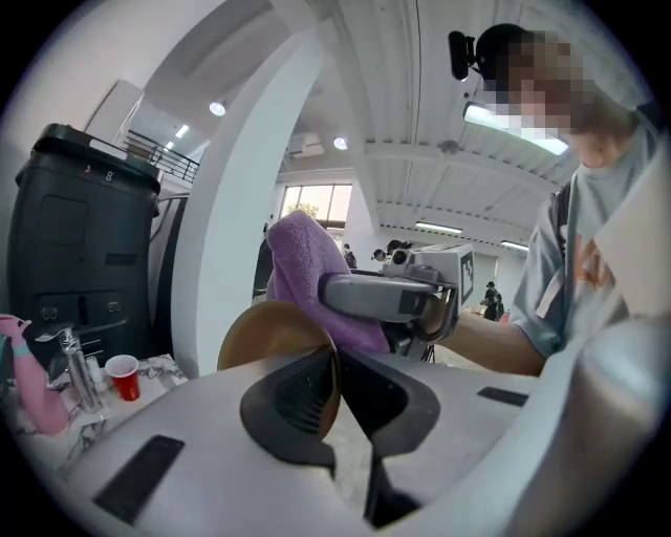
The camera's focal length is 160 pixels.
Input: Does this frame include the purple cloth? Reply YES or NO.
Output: YES
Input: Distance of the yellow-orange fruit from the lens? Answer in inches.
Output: can't see any yellow-orange fruit
